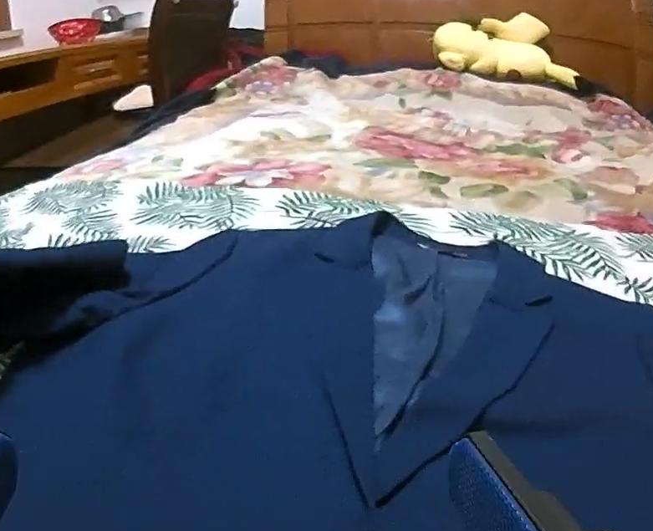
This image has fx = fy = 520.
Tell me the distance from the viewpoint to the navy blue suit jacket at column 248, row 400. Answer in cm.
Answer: 28.4
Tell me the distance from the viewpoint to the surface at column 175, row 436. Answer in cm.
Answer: 24.9
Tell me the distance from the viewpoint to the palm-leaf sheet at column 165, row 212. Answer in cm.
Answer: 60.9
